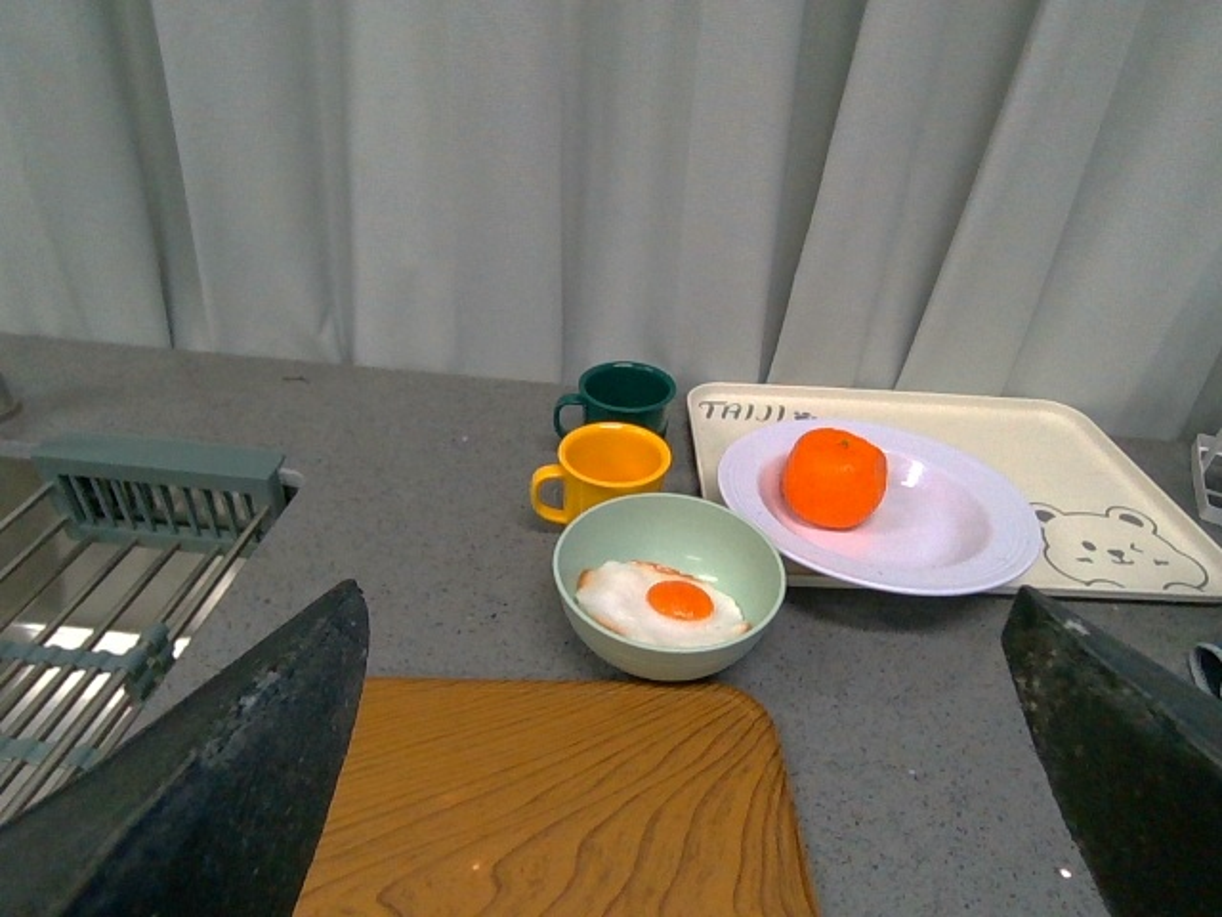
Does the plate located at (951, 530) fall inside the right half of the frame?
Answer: yes
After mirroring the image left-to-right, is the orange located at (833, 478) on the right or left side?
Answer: left
